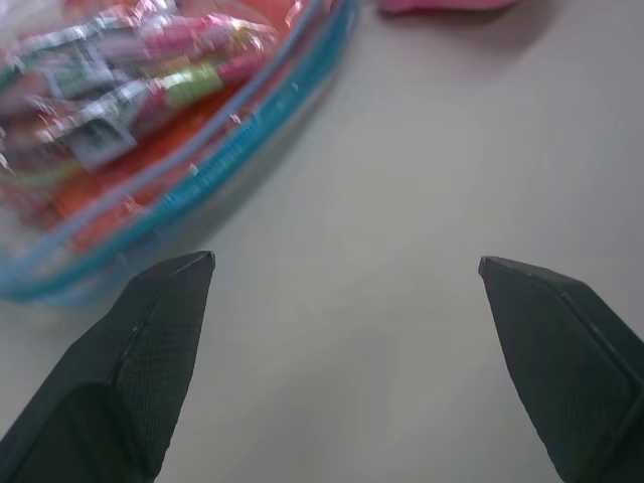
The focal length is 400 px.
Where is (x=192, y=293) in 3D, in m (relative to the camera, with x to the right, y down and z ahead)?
(-0.028, 0.011, 0.084)

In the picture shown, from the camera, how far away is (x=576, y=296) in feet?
0.229

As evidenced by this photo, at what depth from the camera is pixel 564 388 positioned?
6.8 cm

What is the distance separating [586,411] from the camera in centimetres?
6.3

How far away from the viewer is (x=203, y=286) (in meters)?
0.093

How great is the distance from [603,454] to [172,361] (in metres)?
0.072

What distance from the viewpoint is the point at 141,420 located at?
0.200 ft

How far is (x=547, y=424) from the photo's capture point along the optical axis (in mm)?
71

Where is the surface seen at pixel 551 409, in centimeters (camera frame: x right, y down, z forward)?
(4.1, 3.0, 7.0)

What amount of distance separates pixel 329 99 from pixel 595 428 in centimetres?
19.8

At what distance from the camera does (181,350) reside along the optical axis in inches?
3.00

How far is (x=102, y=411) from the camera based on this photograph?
5.6 cm

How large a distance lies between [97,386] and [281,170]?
0.547 feet

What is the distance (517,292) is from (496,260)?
0.018 meters

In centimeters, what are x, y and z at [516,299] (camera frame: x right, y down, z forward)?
(4.2, 1.2, 8.4)

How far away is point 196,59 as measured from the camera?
186 mm
